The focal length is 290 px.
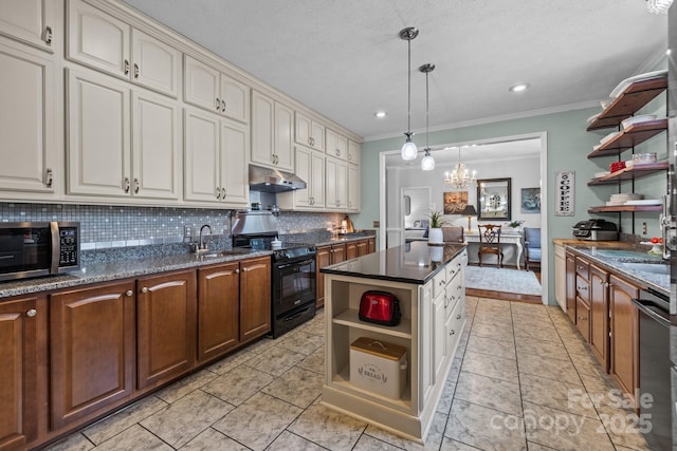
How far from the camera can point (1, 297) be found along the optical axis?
1.30 meters

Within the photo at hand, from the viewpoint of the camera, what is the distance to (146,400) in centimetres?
190

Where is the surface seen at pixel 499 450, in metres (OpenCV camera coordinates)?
(0.83, 1.16, 1.48)

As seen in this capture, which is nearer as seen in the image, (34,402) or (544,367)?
(34,402)

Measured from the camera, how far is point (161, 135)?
7.34 ft

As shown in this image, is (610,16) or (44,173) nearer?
(44,173)

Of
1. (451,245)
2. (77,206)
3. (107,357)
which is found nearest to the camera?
(107,357)

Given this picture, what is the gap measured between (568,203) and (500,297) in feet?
5.06

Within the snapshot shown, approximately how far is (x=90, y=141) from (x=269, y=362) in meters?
2.05

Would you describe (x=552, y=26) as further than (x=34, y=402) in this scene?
Yes

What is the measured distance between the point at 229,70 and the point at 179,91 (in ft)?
1.97

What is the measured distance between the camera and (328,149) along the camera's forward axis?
4348 millimetres

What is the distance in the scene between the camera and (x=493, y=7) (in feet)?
6.50

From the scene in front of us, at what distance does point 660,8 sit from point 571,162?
2.14 m

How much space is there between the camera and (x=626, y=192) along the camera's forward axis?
3207 mm

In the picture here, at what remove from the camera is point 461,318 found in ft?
9.43

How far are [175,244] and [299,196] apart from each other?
1.64 m

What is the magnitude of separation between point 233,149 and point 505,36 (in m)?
2.53

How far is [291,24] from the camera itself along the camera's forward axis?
218 cm

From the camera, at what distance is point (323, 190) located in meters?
4.23

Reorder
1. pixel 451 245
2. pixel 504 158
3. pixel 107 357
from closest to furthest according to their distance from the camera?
pixel 107 357
pixel 451 245
pixel 504 158

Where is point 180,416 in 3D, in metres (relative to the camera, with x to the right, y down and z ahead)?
(-0.97, 1.17, 1.75)

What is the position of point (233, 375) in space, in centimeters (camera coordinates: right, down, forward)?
(-81, 115, 221)
